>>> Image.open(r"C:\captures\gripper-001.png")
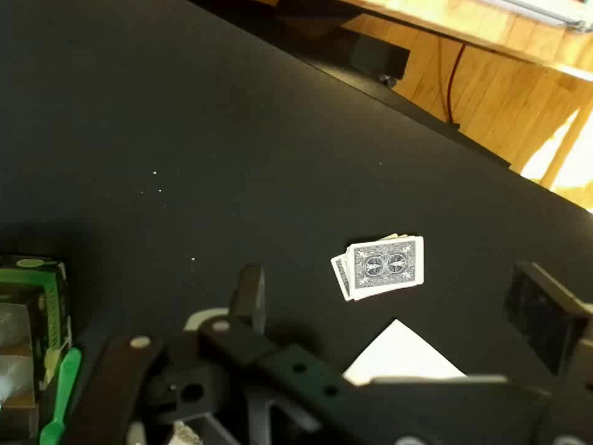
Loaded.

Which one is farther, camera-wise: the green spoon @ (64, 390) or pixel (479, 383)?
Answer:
the green spoon @ (64, 390)
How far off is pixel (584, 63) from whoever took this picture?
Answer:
52.2 centimeters
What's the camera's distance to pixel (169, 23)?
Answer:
45.1 centimeters
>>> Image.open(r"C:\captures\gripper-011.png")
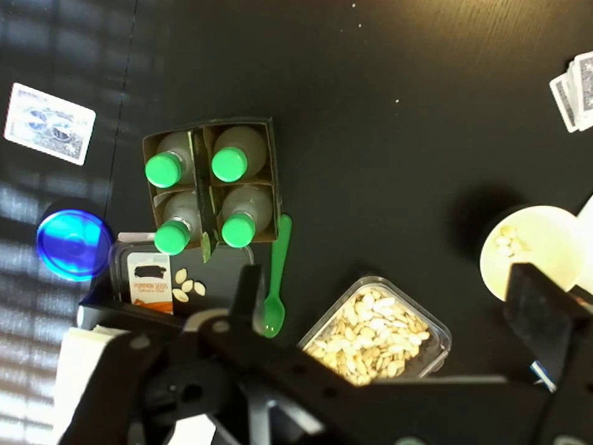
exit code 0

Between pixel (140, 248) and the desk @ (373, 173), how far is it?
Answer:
29.2 centimeters
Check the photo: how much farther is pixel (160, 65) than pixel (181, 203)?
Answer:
7.1 centimeters
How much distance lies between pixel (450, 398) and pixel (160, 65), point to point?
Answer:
48.1 centimeters
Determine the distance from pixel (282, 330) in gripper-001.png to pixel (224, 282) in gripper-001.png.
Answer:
9.9 centimeters
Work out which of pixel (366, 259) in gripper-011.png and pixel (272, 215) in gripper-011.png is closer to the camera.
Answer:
pixel (272, 215) in gripper-011.png
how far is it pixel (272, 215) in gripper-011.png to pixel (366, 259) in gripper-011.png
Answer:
16.6 centimeters
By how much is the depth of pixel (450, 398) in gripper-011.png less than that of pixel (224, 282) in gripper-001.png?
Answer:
45.3 centimeters
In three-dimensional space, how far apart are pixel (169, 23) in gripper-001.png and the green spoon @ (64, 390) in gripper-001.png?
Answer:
44.0 centimeters
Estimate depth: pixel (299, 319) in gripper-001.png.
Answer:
57.2 centimeters
